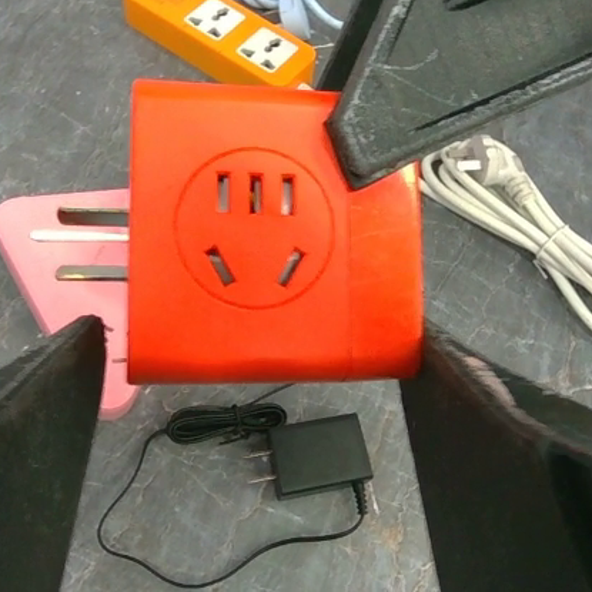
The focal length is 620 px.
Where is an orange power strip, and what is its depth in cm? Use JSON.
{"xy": [223, 39], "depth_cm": 44.9}
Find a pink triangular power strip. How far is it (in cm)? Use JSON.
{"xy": [63, 300], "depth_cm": 33.2}
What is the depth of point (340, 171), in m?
0.122
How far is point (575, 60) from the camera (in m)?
0.119
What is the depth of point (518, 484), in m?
0.080
